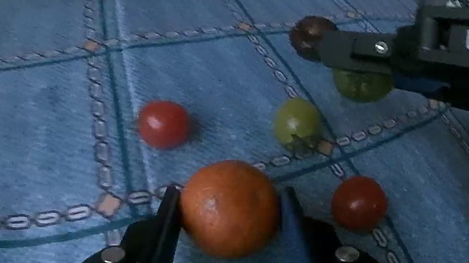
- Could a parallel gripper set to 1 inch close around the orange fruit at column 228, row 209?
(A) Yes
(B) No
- (B)
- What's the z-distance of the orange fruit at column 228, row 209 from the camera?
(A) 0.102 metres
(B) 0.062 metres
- (A)
